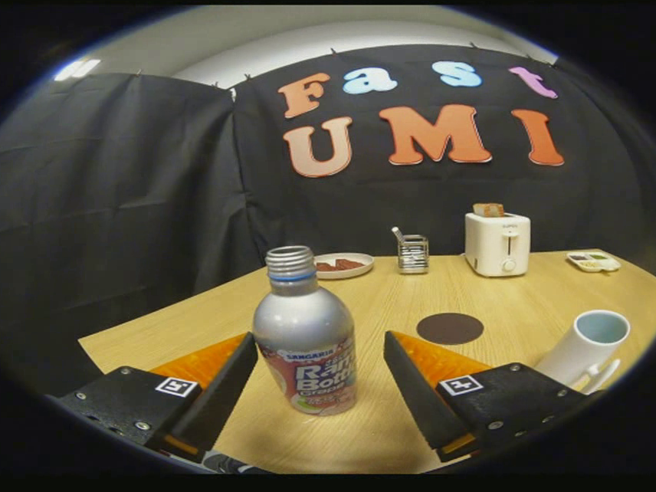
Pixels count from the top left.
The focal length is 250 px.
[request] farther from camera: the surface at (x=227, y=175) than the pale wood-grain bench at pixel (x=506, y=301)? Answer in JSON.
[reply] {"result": true}
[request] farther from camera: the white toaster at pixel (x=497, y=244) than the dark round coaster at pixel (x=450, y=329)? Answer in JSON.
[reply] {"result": true}
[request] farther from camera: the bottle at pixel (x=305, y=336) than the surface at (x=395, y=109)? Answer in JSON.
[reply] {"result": false}
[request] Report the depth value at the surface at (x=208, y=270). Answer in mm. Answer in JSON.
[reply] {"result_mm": 1122}
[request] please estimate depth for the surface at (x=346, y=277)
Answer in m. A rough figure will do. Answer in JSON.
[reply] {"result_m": 0.66}
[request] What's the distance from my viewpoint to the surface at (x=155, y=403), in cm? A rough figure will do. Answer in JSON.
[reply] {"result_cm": 5}
